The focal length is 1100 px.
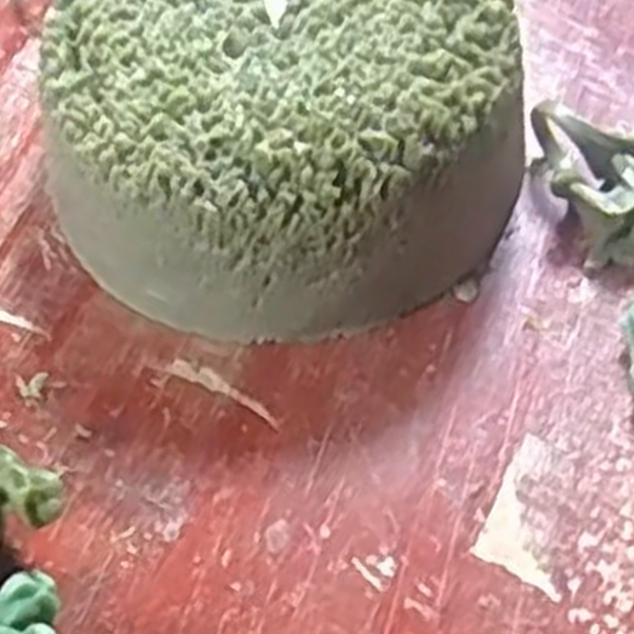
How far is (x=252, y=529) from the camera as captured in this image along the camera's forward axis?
0.220 m

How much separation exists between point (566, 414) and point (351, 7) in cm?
9.7

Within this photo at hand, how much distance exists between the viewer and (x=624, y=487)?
0.730 feet

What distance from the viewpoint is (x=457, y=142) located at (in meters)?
0.220

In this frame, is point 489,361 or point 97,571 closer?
point 97,571

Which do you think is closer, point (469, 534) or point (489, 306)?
point (469, 534)

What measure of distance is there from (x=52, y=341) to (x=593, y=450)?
0.391 feet

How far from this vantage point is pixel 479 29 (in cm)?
22.9

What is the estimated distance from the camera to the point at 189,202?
21.5 centimetres

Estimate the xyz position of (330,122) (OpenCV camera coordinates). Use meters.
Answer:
(0.003, -0.038, 0.215)

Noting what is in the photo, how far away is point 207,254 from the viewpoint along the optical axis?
0.223 m

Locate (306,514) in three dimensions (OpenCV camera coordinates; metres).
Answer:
(-0.002, 0.040, 0.221)

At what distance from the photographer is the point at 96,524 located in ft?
0.724

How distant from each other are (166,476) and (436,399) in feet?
0.194

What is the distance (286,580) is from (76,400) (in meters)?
0.061

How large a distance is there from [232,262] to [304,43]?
0.157 feet

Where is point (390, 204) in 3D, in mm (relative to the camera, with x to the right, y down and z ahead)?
(15, -22, 218)

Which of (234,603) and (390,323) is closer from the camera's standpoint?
(234,603)

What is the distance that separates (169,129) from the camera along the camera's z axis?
21.9 centimetres

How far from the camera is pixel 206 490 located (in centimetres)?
22.4
